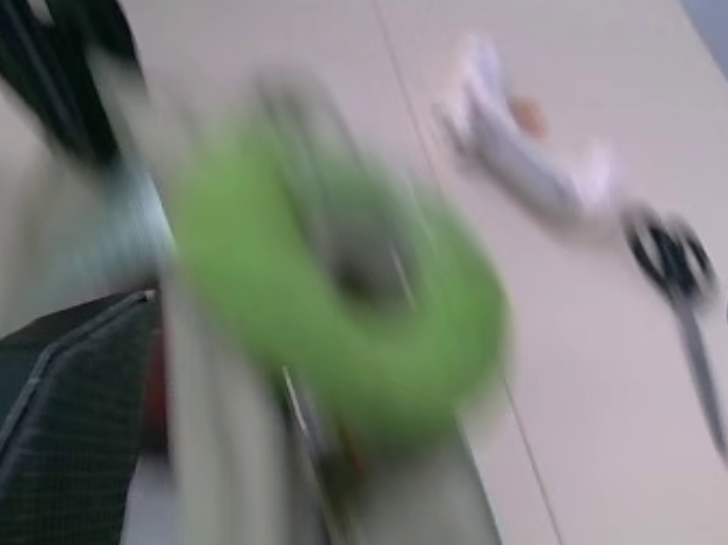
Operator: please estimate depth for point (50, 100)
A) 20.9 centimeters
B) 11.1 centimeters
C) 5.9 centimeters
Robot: A
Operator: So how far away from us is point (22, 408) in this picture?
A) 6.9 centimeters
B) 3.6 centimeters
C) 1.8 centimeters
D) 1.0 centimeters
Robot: A
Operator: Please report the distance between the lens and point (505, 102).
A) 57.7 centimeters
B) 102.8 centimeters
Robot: A
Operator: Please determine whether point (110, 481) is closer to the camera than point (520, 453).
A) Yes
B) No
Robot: A
